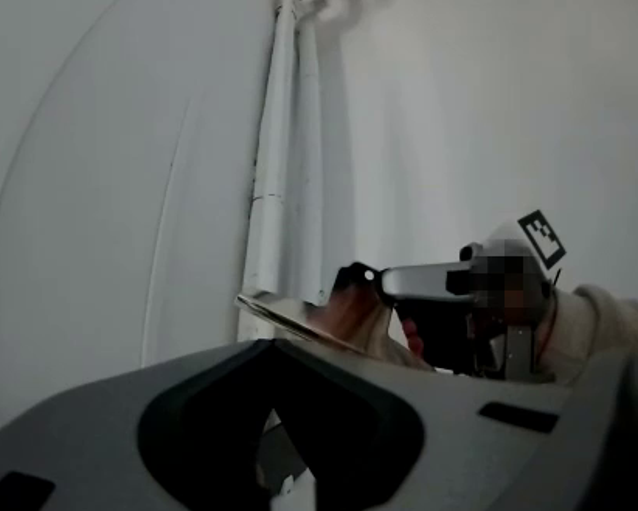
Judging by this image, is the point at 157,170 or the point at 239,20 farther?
the point at 239,20

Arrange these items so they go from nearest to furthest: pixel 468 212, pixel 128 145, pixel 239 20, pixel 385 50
pixel 128 145, pixel 239 20, pixel 468 212, pixel 385 50

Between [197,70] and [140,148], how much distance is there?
0.951ft

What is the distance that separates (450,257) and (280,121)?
2.497 feet

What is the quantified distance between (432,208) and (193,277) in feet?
2.88

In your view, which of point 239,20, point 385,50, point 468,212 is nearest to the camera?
point 239,20

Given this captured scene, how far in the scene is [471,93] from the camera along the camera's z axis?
0.90m

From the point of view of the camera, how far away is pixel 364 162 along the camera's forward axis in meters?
1.02

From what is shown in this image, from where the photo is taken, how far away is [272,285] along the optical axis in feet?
1.73

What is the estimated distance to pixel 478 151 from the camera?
0.87 meters

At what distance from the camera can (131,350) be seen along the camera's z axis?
31.9cm

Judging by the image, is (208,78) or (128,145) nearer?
(128,145)

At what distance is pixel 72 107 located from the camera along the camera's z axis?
20.5 cm

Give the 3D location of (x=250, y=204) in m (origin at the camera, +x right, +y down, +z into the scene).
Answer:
(-0.184, -0.140, 0.607)

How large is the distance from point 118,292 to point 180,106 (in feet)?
1.38

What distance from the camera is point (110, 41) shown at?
230 mm

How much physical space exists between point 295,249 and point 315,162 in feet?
1.09

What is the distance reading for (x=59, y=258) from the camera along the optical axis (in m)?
0.22

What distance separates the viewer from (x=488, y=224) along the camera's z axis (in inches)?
32.68

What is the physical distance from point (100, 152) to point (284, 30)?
905 millimetres

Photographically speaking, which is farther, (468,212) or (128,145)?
(468,212)

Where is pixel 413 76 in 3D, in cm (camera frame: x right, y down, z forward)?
(52.6, -88.7, 100.0)

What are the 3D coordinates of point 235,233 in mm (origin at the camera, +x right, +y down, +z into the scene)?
(-208, -53, 556)
